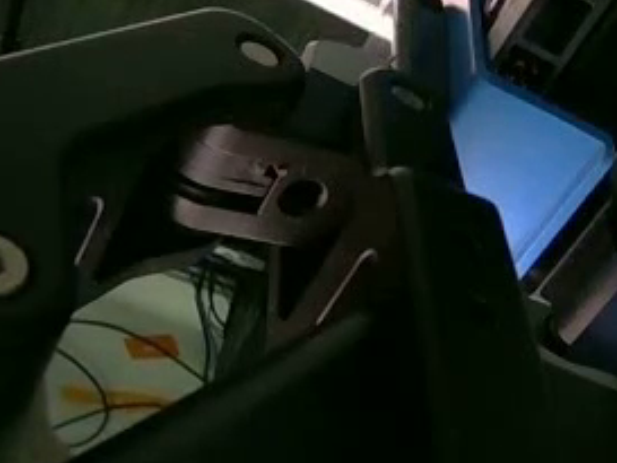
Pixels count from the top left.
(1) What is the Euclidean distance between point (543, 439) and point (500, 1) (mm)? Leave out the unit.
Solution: 81
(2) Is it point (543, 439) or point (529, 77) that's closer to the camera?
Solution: point (543, 439)
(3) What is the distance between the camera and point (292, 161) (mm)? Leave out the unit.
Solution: 111
